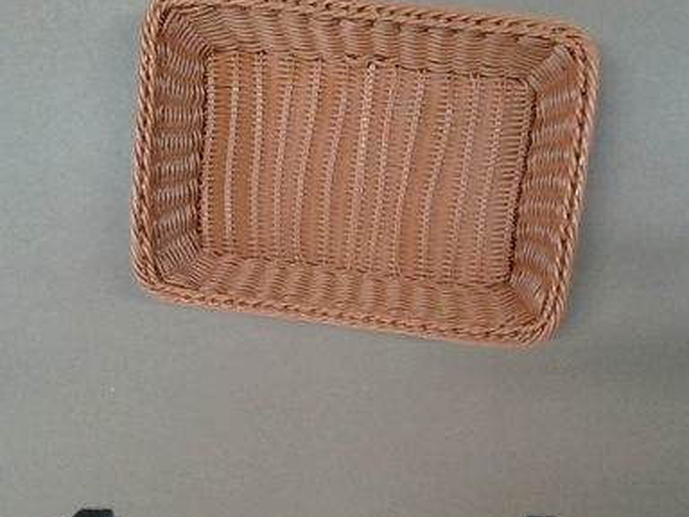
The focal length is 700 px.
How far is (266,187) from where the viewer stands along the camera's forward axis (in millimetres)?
604

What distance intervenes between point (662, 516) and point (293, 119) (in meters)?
0.476

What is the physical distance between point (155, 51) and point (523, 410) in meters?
0.424

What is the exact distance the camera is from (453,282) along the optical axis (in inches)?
23.42

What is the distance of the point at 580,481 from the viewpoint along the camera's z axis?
0.603 meters

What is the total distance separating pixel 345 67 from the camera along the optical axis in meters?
0.584

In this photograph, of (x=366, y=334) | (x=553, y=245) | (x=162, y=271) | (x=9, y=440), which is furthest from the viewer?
(x=9, y=440)

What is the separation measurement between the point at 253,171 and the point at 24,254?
22.6 cm

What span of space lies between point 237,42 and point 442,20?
0.564 ft

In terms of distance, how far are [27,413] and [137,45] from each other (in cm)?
35.2

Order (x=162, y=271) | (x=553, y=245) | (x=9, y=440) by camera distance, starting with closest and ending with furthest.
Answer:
(x=553, y=245), (x=162, y=271), (x=9, y=440)

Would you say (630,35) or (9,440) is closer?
(630,35)

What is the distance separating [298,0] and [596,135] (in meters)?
0.262

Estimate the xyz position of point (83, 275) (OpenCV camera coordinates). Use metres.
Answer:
(-0.235, 0.016, 0.632)

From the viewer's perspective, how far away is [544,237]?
0.547 metres

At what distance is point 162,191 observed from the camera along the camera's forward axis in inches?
22.55

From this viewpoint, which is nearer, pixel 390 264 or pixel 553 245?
pixel 553 245

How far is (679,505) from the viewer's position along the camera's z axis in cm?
59.6

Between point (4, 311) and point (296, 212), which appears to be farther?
point (4, 311)

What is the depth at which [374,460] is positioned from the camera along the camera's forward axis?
62.2 centimetres

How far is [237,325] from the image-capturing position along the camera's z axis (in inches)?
24.48

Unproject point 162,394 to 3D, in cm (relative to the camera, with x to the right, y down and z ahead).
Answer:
(-16.7, 12.5, 63.7)

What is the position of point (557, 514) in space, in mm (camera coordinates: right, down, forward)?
(192, 230, 609)
